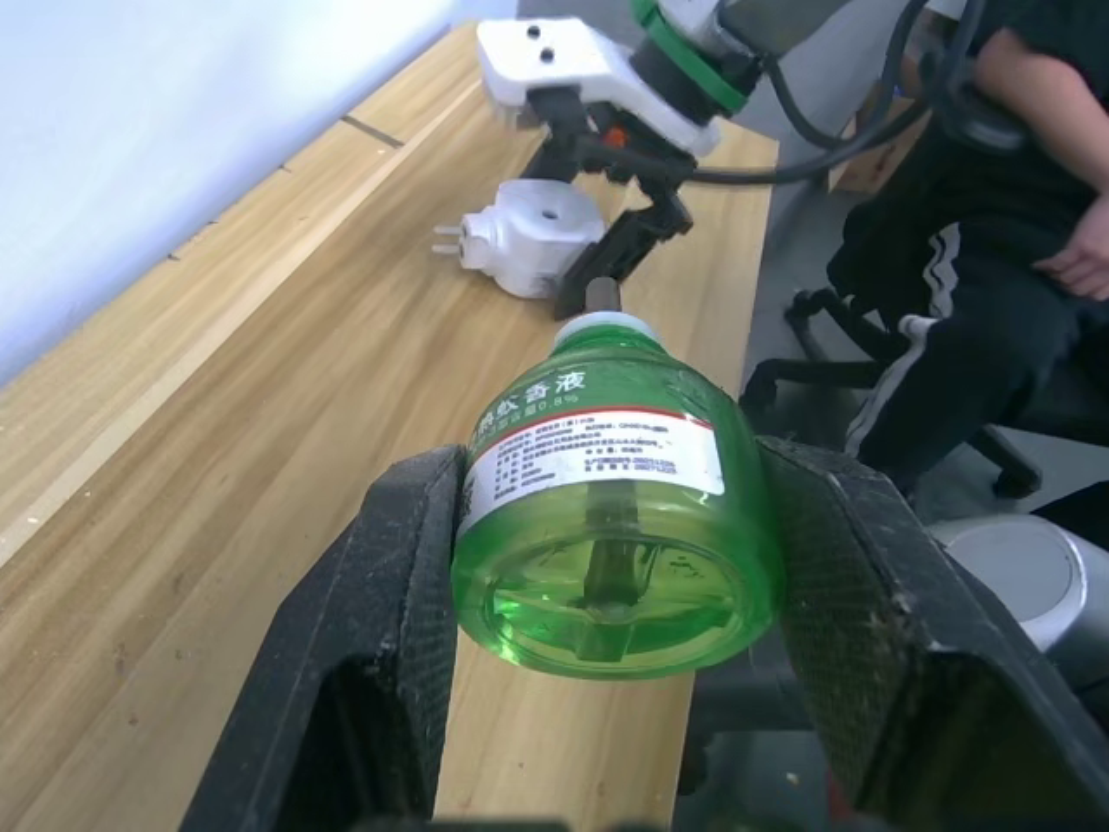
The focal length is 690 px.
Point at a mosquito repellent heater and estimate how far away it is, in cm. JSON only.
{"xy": [541, 236], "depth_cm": 34.1}
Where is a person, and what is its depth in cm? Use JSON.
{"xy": [998, 208], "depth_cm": 95.2}
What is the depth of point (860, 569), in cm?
6.5
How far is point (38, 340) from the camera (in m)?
0.29
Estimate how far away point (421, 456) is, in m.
0.09
